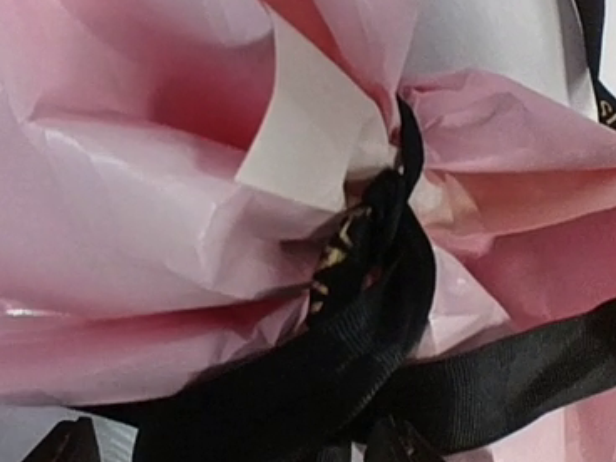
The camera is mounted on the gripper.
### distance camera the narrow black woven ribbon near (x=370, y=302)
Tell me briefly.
Maybe 10.5 centimeters.

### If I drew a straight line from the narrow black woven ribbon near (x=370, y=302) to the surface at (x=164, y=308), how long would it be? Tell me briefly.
It comes to 3.8 centimeters.

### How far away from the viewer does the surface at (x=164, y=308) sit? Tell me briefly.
Approximately 10.2 centimeters.

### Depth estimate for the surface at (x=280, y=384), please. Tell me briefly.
I'd estimate 10.2 centimeters.

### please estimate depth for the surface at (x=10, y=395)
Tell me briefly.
That's 9.0 centimeters.

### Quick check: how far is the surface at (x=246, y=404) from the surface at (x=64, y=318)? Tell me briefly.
Roughly 3.7 centimeters.

